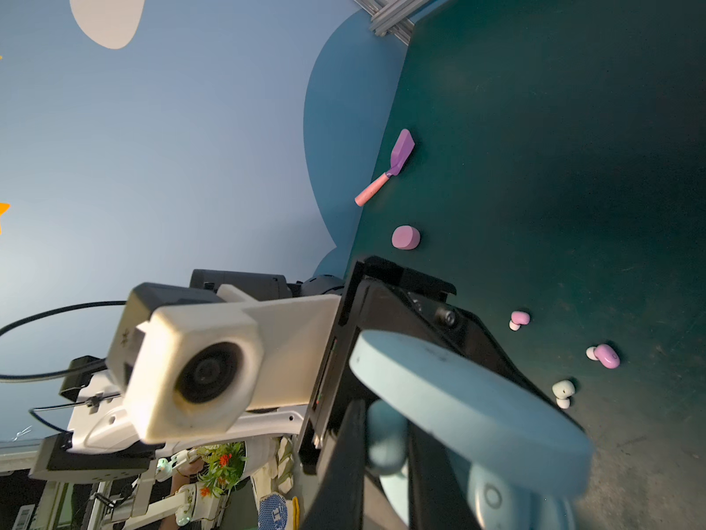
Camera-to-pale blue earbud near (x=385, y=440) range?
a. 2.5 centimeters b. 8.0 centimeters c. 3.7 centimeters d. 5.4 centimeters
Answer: b
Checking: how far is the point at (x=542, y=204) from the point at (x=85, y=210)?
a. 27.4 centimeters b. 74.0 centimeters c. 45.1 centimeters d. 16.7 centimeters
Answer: b
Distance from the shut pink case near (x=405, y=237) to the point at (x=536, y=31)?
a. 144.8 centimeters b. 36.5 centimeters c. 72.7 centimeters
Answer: b
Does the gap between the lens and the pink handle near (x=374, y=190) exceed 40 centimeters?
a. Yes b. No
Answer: a
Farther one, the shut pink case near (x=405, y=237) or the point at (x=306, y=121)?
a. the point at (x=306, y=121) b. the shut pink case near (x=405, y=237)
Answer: a
